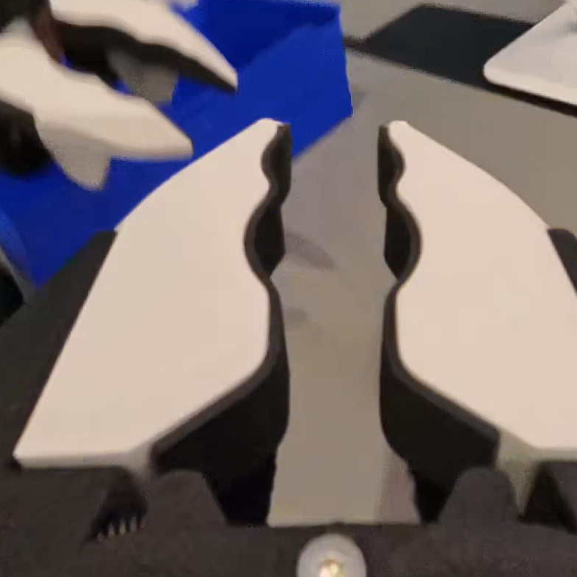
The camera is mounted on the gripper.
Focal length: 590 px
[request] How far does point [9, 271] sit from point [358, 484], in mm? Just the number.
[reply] 346
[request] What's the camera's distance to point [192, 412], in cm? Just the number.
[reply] 7
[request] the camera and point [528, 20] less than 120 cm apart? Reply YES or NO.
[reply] YES
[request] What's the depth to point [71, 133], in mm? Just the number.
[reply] 219
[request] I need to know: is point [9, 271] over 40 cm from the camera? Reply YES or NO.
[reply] YES
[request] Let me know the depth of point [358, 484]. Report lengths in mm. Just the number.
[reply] 298
